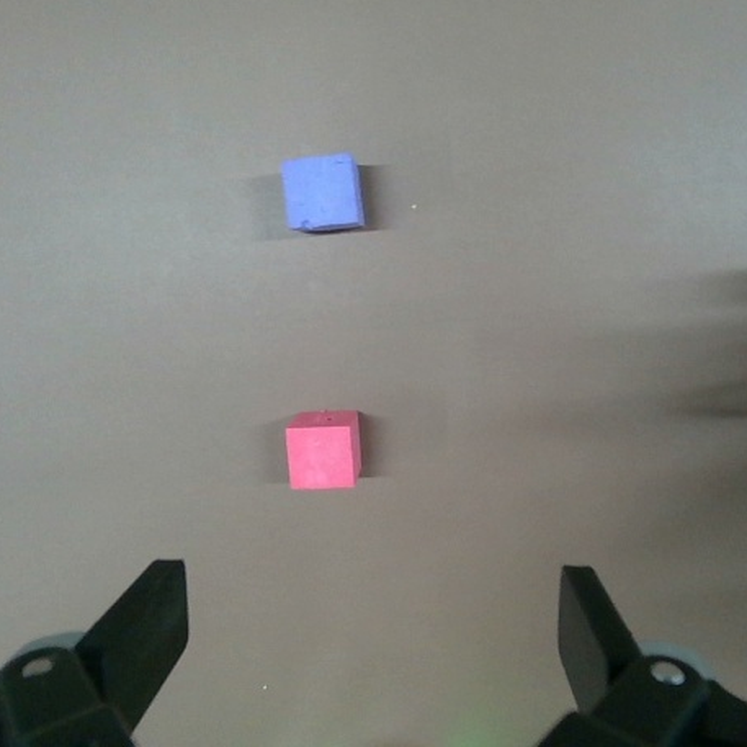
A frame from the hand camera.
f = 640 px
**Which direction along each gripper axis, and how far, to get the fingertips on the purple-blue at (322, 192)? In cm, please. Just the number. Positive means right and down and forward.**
[-6.9, -17.5, 40.1]

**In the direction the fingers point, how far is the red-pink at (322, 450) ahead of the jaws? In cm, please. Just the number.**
41.6

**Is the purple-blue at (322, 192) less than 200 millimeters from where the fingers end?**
no

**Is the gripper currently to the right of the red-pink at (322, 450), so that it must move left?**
yes

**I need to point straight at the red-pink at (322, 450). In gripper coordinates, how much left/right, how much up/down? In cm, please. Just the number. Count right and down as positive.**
[-7.4, 5.6]

